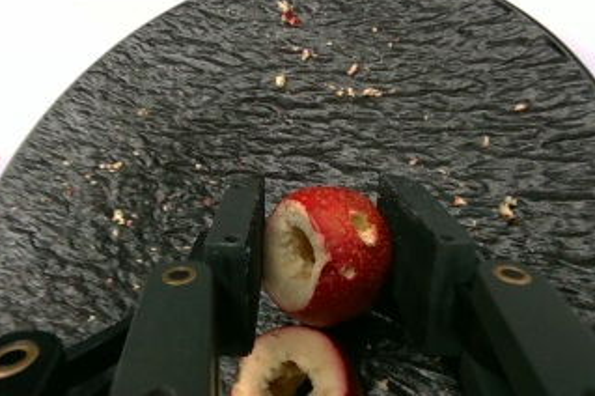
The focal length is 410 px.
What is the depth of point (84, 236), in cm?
15.0
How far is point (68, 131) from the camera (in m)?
0.17
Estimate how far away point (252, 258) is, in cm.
7.4
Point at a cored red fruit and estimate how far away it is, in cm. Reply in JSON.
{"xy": [327, 251], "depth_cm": 7.6}
